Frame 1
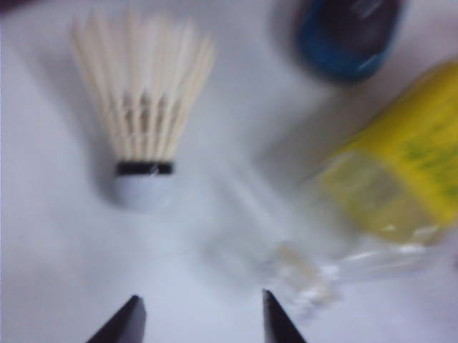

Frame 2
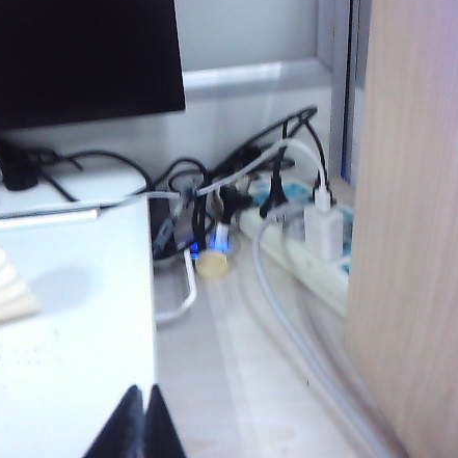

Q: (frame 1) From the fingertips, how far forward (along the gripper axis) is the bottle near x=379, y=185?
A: About 5.3 centimeters.
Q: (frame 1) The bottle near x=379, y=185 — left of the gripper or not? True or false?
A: False.
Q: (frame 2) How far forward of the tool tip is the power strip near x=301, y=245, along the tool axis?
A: About 29.5 centimeters.
